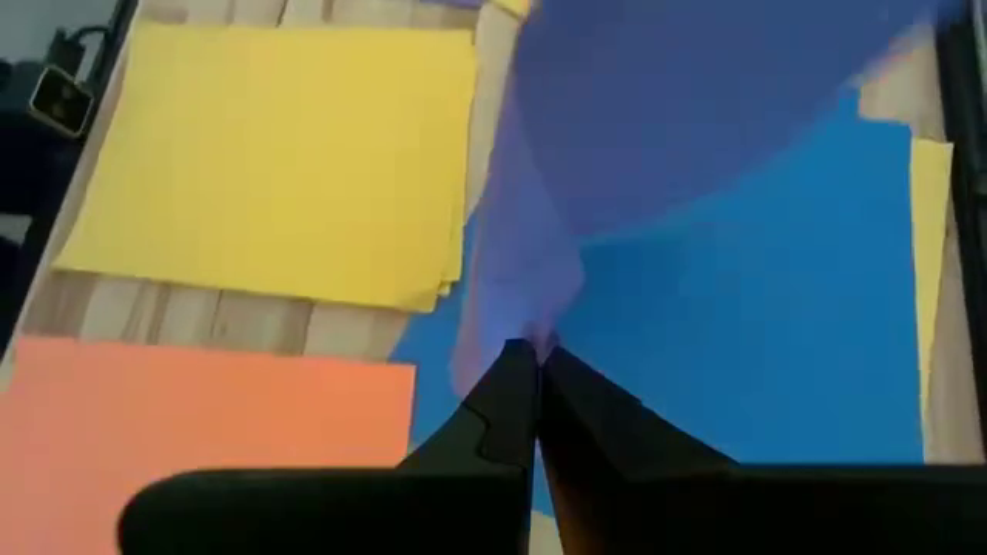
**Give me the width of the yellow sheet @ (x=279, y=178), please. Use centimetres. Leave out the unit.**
30.0

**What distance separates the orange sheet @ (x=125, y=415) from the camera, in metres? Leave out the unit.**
0.359

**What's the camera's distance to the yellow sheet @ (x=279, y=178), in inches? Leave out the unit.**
16.0

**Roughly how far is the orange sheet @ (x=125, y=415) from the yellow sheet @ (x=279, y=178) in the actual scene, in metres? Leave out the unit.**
0.208

